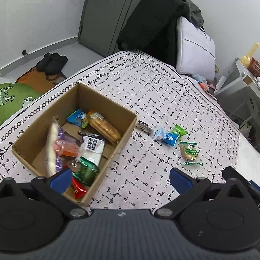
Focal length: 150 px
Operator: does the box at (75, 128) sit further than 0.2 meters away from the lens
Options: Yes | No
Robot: Yes
